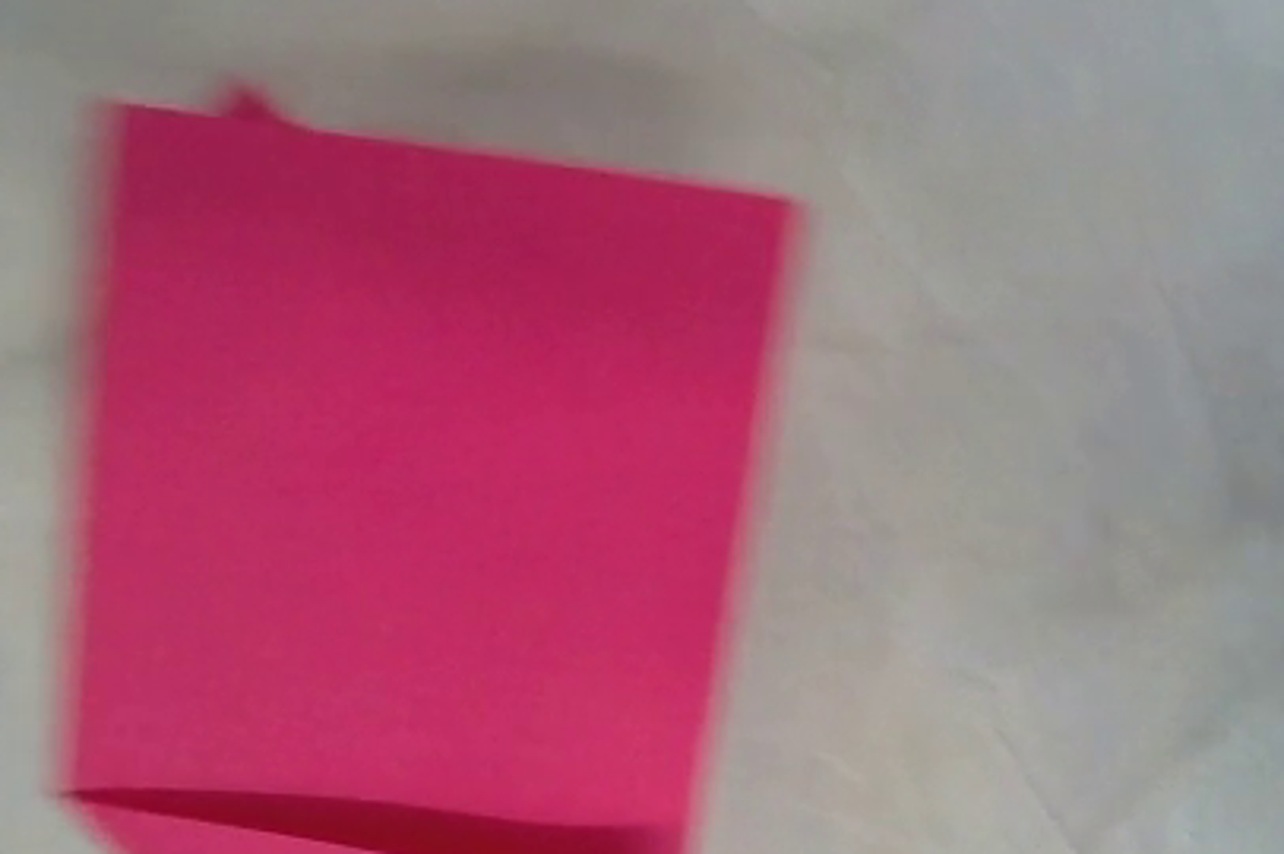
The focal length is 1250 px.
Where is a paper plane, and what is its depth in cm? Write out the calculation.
Location: (419, 523)
Edges: (72, 640), (704, 732)
Size in the image = √((704 − 72)² + (732 − 640)²) = 639 px
Actual size ≈ 9.7 cm
Distance from the camera = focal length × actual size ÷ size in the image = 1250 × 9.7 ÷ 639 = 19.0 cm
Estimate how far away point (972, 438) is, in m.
0.210
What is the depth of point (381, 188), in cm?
17.7
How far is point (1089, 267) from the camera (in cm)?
21.2
